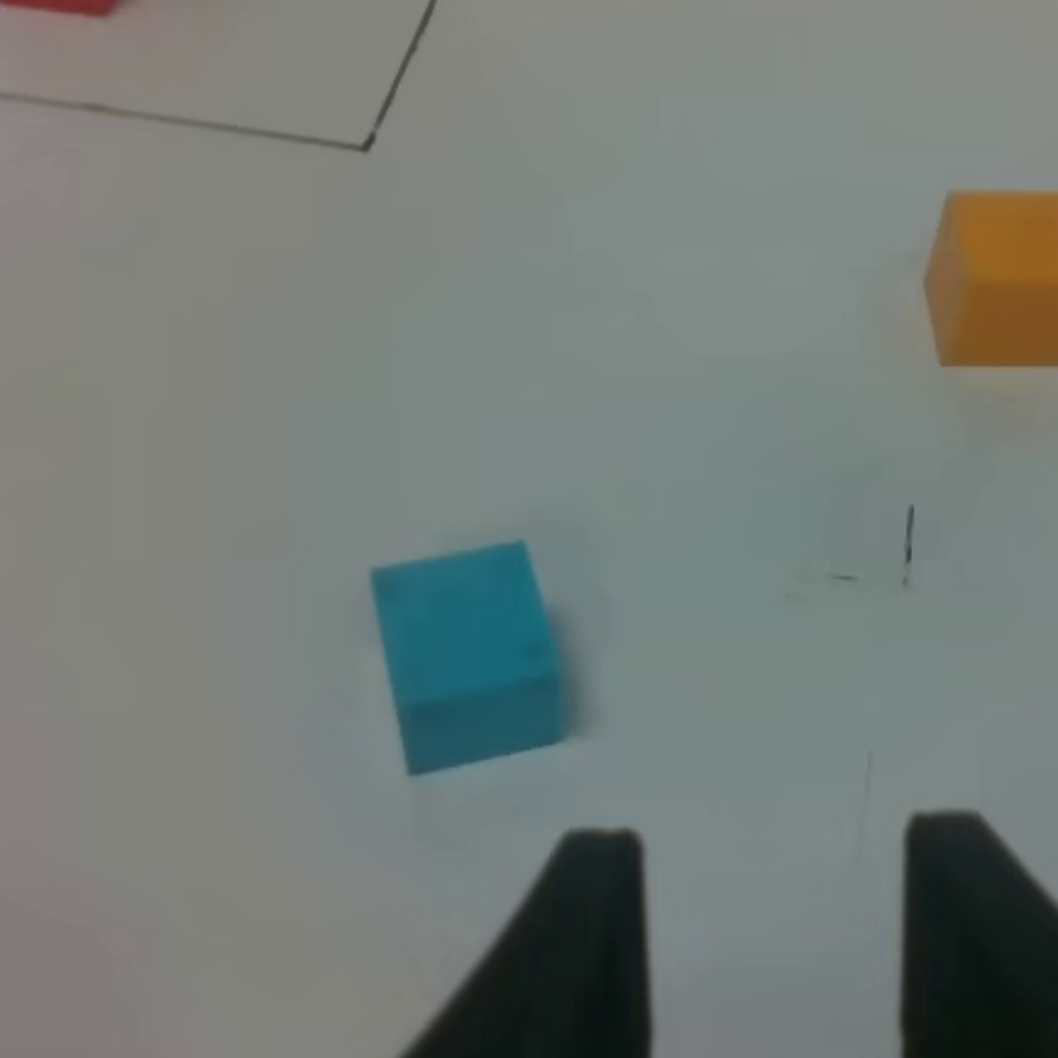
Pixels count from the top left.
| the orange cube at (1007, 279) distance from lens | 450 mm |
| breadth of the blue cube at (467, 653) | 41 mm |
